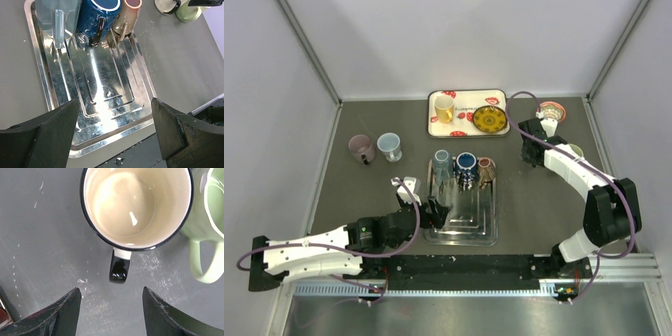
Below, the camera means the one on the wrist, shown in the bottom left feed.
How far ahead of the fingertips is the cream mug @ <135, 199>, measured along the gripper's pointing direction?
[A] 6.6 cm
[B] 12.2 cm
[B]
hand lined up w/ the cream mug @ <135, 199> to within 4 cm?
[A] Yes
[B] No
[A]
